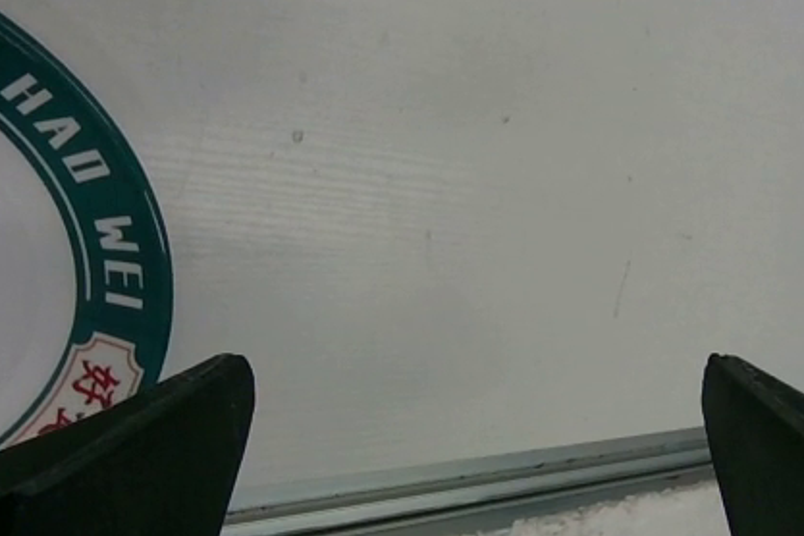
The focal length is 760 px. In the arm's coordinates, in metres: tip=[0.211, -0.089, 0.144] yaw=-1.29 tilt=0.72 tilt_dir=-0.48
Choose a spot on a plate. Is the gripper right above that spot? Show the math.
Plate: pixel (26, 247)
Where the gripper would land: (273, 197)
Error right in the picture ~ -0.079 m
Error up in the picture ~ -0.003 m
Picture right, in the arm's axes = (cos(yaw), sin(yaw)) = (cos(-1.29), sin(-1.29)) = (0.277, -0.961)
Picture up, in the arm's axes = (-sin(yaw), cos(yaw)) = (0.961, 0.277)
Move = error right * picture right + error up * picture up = -0.079 * (0.277, -0.961) + (-0.003) * (0.961, 0.277) = (-0.025, 0.075) m
Goal = tip + move = (0.211, -0.089) + (-0.025, 0.075) = (0.186, -0.014) m
Length of the move = sqrt((-0.025)**2 + 0.075**2) = 0.079 m
Lined up (within 0.02 m)? 0.079 >= 0.02, so no
